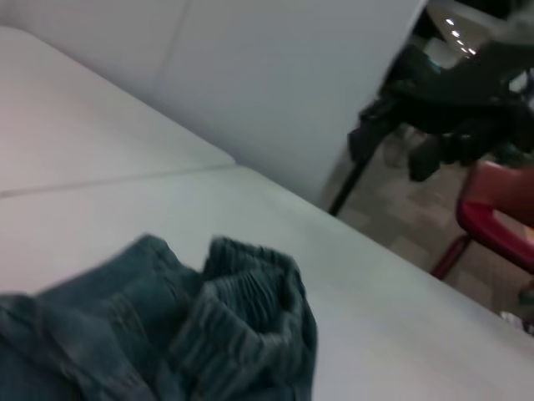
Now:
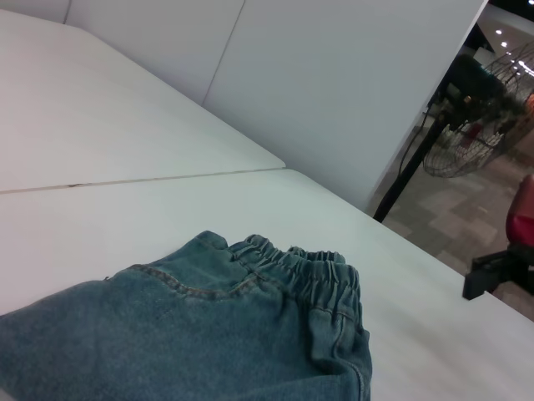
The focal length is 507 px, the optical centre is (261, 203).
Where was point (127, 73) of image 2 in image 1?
[68, 73]
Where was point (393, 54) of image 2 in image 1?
[334, 48]
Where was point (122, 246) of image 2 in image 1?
[56, 254]
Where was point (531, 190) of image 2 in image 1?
[480, 176]
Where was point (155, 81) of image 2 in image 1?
[98, 80]
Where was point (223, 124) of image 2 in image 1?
[170, 122]
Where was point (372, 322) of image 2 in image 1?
[317, 314]
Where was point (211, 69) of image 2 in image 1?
[156, 67]
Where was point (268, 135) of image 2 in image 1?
[216, 132]
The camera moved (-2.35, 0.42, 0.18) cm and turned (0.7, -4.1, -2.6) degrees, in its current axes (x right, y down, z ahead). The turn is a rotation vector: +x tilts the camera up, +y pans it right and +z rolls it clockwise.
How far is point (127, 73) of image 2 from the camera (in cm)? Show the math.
In image 1: (68, 73)
Lens distortion: small
Without the rotation = (68, 73) rotated by (-0.7, 4.1, 2.6) degrees = (115, 75)
Parallax in x = 115 - 127 = -12 px
Pixels from centre = 115 - 261 = -146 px
Depth = (focal length * move right - pixels from centre * move ahead) / parallax = (507 * (-2.35) - (-146) * 0.18) / (-12) = (-1191.45 - (-26.28)) / (-12) = -1165.17 / (-12) = 97.1 cm
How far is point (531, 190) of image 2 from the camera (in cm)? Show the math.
In image 1: (480, 176)
Lens distortion: small
Without the rotation = (480, 176) rotated by (-0.7, 4.1, 2.6) degrees = (525, 193)
Parallax in x = 525 - 531 = -6 px, too small to triangulate
Depth ≈ 153.2 cm
